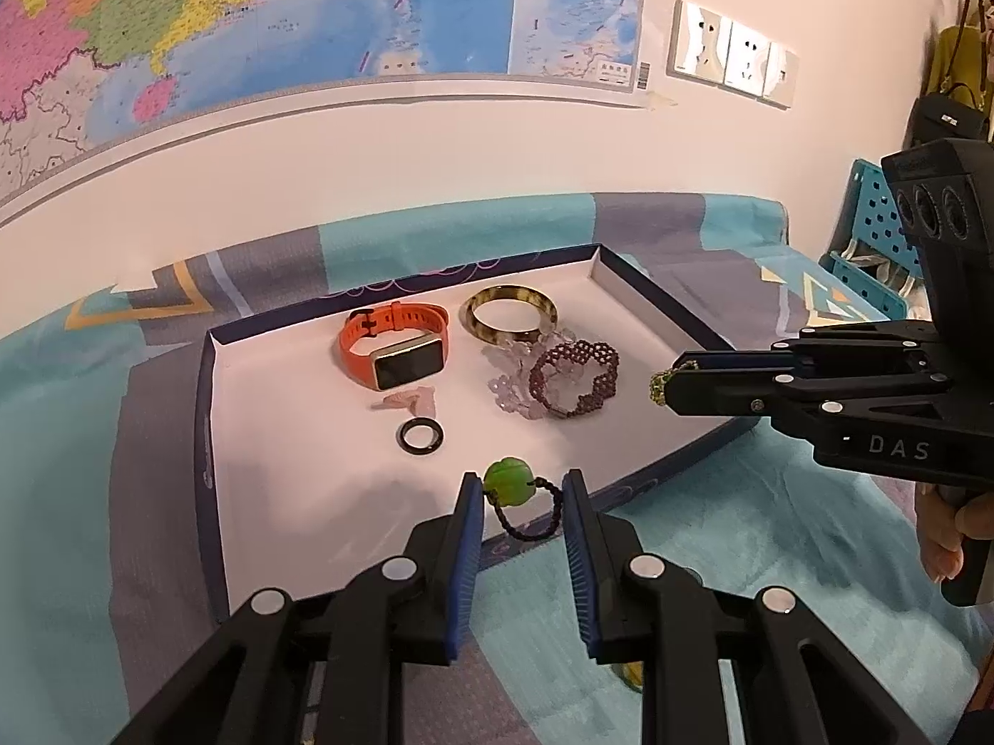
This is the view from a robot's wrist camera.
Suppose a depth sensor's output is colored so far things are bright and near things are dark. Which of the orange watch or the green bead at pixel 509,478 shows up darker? the green bead
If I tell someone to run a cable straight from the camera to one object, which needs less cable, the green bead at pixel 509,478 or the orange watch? the green bead
